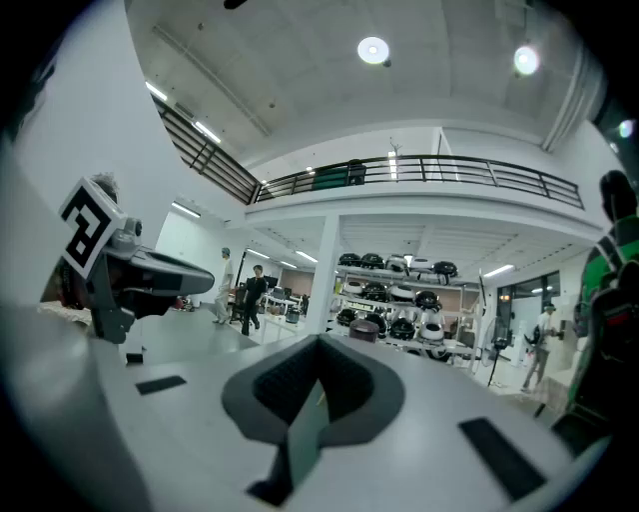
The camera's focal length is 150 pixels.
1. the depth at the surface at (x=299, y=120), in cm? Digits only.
333.3
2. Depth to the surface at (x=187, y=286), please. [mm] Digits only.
139
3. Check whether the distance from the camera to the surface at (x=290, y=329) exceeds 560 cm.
No
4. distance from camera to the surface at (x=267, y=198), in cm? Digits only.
356.6
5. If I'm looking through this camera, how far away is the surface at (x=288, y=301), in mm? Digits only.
5837
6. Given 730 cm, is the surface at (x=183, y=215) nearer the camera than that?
Yes
